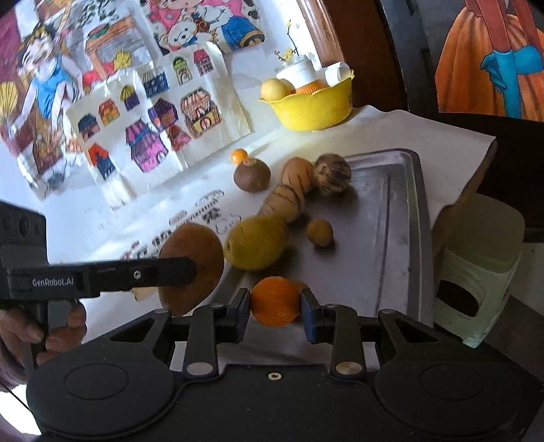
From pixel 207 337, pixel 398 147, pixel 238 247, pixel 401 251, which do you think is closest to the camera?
pixel 207 337

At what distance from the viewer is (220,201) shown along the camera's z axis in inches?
16.70

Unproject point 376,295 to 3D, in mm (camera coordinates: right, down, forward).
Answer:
(80, 48, 187)

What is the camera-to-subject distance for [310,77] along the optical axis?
44.4 cm

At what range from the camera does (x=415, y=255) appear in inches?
7.26

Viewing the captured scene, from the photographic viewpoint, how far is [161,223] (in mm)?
446

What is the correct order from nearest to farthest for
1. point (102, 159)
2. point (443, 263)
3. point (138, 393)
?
point (138, 393), point (102, 159), point (443, 263)

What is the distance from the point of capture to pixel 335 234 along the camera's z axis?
0.851 feet

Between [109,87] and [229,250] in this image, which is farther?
[109,87]

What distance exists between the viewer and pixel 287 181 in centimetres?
32.5

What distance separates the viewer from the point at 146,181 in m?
0.49

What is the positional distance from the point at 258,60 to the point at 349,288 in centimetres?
56.8

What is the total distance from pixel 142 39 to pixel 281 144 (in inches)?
15.49

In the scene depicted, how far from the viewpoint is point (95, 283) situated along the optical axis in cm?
11.4

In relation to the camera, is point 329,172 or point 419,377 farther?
point 329,172

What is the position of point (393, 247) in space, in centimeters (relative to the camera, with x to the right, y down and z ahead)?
(10.8, 1.1, 21.3)

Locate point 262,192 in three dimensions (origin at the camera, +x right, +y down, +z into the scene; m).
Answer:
(-0.018, -0.065, 0.393)

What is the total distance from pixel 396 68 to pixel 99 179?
82.2cm

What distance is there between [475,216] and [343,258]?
1.680 ft

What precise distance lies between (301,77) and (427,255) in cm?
43.3

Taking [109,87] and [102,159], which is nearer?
[109,87]

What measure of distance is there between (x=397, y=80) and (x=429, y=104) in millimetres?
124

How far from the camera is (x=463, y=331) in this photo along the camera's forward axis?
1.798ft
